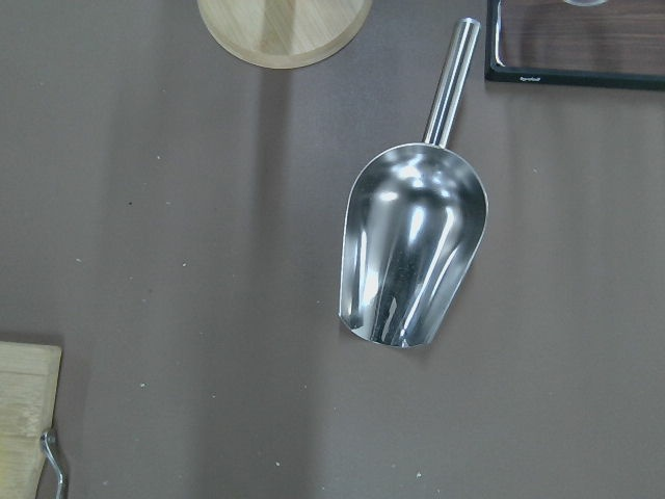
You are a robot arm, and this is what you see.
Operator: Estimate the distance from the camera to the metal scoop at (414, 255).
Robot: 34.8 centimeters.
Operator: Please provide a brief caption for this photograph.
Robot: Metal scoop on a brownish-grey surface
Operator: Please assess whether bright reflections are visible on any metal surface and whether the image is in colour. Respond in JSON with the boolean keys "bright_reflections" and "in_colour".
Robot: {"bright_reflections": true, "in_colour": true}
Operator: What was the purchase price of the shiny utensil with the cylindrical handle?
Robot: Cannot be determined from the photo.
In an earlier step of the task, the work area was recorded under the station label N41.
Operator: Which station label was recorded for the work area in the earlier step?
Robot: N41
